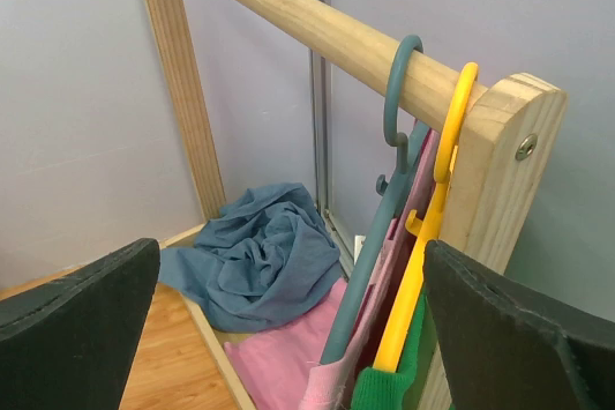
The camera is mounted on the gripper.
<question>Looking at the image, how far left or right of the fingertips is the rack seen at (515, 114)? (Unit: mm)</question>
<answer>Right by 84 mm</answer>
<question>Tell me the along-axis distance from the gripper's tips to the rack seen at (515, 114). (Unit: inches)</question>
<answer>1.9 in</answer>
